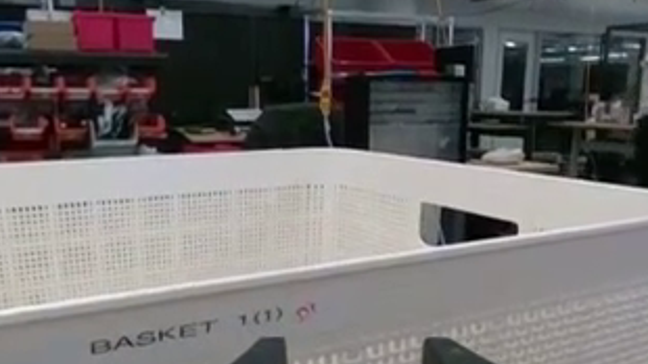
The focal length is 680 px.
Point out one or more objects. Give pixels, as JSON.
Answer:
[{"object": "basket", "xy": [136, 287]}]

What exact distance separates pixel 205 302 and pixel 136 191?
26.9cm

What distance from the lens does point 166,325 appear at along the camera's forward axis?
16.6 centimetres

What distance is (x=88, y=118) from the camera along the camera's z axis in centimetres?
202.5

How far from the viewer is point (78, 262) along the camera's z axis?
1.338ft

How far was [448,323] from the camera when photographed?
0.222 m

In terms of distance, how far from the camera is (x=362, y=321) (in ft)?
0.661

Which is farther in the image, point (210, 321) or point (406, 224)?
point (406, 224)

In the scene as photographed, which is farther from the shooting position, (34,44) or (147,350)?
(34,44)

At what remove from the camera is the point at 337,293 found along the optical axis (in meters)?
0.193

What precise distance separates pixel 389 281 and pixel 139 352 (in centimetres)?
7.8

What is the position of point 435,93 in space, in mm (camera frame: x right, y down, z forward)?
(404, -319, 2542)

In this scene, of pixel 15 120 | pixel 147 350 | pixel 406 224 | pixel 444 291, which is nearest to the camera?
pixel 147 350

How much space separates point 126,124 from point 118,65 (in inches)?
6.92

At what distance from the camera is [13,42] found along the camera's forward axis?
1.978 metres

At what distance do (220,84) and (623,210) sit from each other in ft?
11.903

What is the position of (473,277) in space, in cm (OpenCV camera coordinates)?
(4.9, 3.2, 22.5)

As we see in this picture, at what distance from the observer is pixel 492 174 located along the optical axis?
37.9 centimetres
